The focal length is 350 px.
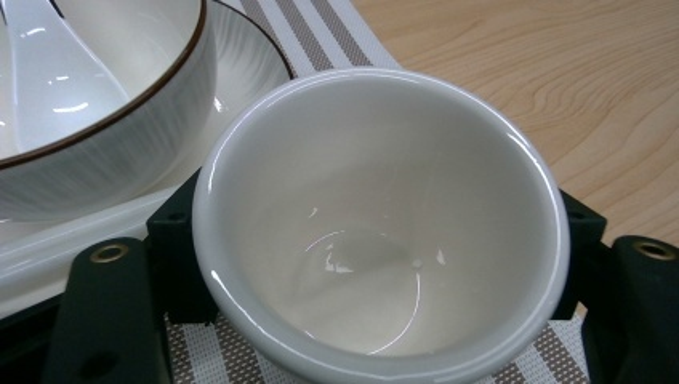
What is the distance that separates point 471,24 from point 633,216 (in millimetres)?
155

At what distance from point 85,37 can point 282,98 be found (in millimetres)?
111

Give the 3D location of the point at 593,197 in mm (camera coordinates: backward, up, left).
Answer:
(-176, -3, -129)

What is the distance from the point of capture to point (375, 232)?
0.133 m

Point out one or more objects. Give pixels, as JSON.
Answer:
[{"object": "cup", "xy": [381, 216]}]

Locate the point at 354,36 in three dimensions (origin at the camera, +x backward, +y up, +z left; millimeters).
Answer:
(-224, 101, -10)

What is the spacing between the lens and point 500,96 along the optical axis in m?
0.207

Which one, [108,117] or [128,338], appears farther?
[108,117]

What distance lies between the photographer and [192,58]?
0.104 m

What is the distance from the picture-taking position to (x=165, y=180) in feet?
0.449

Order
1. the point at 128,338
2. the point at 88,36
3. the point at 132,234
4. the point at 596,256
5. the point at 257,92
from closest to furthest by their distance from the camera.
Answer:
the point at 128,338 → the point at 596,256 → the point at 132,234 → the point at 88,36 → the point at 257,92

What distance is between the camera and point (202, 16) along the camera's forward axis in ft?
0.359

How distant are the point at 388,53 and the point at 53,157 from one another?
0.607 feet

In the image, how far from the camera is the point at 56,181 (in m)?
0.090

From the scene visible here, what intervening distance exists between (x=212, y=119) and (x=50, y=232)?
89 mm

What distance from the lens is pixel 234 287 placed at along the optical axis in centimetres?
6.4

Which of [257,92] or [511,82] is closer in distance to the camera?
[257,92]

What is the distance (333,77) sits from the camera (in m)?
0.089
